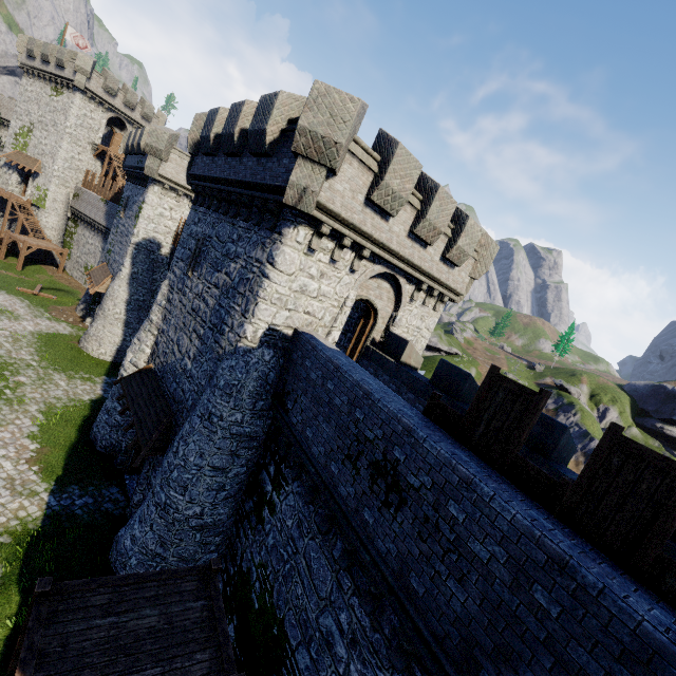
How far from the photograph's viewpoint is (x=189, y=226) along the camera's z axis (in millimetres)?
16531

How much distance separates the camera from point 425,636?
534cm

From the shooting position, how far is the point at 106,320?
25.5 m

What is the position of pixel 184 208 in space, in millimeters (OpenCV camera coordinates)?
(-11822, -9953, 26000)

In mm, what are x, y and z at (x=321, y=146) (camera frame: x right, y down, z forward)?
(-442, -5176, 9125)

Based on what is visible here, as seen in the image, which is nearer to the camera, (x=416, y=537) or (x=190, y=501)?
(x=416, y=537)

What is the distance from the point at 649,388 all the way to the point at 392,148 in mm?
78881

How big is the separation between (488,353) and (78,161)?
240 feet

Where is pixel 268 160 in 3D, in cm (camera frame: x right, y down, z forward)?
(-225, -578, 1098)

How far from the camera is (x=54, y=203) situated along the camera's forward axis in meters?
39.5

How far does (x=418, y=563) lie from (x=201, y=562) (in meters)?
9.33

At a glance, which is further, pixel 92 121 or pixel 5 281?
pixel 92 121

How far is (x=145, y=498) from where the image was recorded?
45.6 feet

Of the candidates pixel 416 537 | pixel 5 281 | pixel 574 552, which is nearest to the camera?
pixel 574 552

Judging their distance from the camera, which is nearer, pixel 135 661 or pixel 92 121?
pixel 135 661

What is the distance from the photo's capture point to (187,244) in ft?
53.3

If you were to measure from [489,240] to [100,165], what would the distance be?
48516 mm

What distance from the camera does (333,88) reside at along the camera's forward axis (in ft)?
28.9

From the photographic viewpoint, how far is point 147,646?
7.47 m

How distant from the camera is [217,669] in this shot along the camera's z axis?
762cm

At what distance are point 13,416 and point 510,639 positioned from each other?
2212 cm

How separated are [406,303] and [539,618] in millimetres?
11658

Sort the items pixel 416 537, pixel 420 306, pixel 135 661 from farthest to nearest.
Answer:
pixel 420 306 → pixel 135 661 → pixel 416 537
